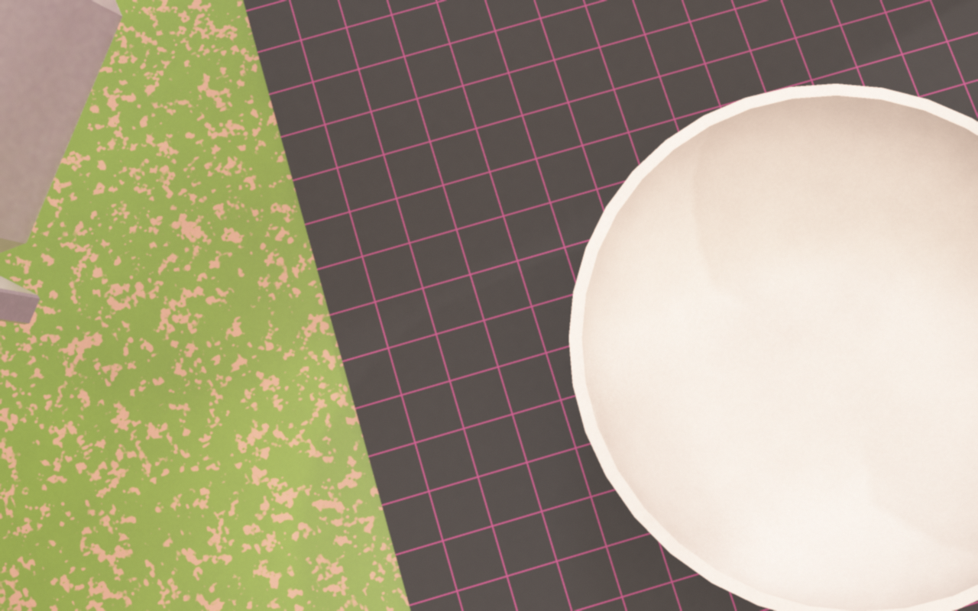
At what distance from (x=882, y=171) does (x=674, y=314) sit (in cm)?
6.5

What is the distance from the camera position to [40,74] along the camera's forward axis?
11.19 inches

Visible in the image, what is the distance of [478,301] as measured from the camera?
39.6 centimetres

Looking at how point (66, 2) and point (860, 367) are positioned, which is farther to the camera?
point (860, 367)

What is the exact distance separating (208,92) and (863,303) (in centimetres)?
18.5

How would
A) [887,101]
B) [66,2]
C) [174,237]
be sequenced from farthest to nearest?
[174,237]
[887,101]
[66,2]

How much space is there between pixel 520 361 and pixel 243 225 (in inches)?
3.29

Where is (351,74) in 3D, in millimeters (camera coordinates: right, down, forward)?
(-38, -64, 413)

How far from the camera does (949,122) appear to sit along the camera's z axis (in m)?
0.366

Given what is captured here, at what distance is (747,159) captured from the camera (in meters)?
0.383

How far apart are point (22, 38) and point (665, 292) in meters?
0.177

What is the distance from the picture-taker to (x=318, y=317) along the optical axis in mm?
396

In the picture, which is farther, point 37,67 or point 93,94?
point 93,94

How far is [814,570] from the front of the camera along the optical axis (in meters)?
0.360

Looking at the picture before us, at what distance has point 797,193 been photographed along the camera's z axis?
39.0 centimetres

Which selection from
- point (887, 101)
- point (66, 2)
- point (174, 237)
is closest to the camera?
point (66, 2)

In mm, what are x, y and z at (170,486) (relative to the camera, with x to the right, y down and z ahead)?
(-82, 46, 386)

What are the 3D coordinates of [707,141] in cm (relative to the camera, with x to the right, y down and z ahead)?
(5.4, -4.1, 37.3)

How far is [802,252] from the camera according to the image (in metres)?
0.393

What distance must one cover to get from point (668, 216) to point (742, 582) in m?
0.095

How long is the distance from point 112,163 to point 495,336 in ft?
0.379

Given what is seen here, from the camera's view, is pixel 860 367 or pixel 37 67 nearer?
pixel 37 67

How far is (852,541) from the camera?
0.368m
